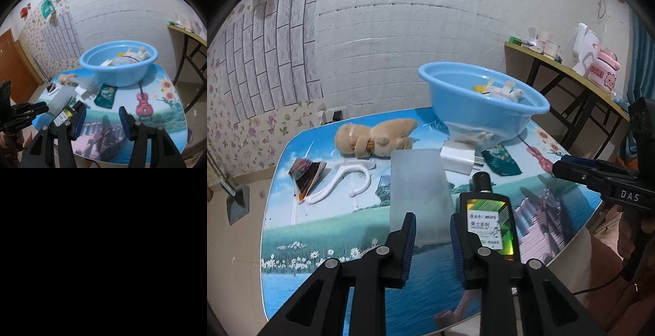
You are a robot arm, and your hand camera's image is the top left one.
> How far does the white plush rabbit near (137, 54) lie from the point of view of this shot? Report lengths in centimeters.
Approximately 23.2 centimeters
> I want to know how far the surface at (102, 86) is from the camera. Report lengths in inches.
Approximately 9.9 inches
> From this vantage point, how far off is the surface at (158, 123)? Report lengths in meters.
Approximately 0.132 meters
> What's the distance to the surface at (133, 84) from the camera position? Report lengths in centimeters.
Approximately 23.6 centimeters
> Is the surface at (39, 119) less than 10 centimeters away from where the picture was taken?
Nope
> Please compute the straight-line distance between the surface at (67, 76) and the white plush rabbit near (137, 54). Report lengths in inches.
Approximately 10.4 inches
